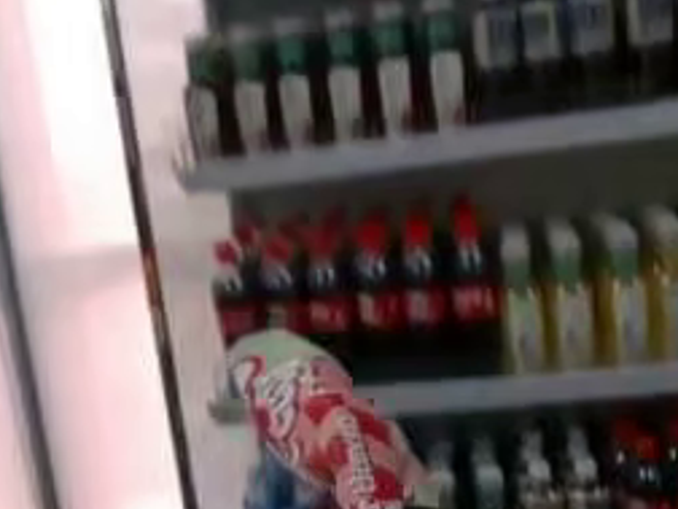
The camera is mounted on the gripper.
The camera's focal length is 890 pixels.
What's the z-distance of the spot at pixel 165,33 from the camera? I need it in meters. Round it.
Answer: about 1.48 m
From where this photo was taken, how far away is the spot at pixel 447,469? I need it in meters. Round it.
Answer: about 1.35 m
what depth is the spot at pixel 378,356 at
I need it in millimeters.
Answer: about 1330 mm
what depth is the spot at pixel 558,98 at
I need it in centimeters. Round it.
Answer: about 128 cm
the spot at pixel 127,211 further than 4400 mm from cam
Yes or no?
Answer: no
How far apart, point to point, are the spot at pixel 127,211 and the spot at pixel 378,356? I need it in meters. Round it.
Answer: about 0.84 m
